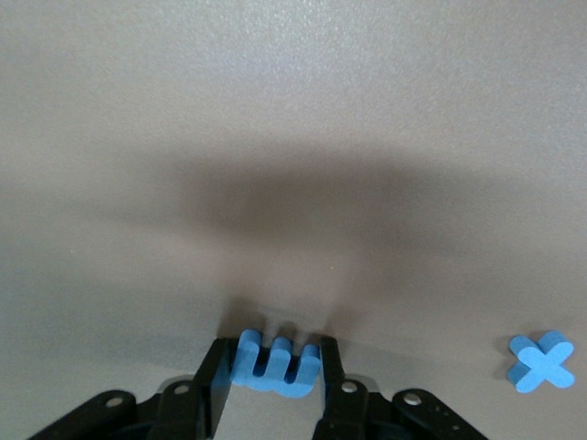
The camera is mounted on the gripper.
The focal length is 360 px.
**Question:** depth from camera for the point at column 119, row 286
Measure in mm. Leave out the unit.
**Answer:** 147

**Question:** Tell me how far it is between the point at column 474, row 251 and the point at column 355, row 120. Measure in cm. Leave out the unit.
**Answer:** 6.9

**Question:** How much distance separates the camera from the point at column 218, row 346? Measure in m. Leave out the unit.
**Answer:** 0.150

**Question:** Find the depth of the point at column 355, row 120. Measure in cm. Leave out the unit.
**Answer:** 12.3

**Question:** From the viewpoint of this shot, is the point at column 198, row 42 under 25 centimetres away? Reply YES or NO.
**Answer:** YES

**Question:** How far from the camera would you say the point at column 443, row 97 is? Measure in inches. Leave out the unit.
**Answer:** 4.7

